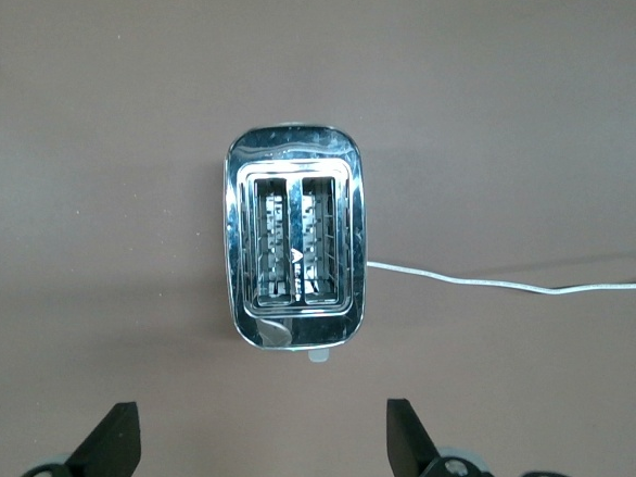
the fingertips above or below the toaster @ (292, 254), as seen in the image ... Below.
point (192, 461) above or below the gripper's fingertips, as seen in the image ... Below.
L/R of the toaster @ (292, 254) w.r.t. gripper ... Right.
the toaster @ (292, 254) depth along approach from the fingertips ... 313 millimetres.
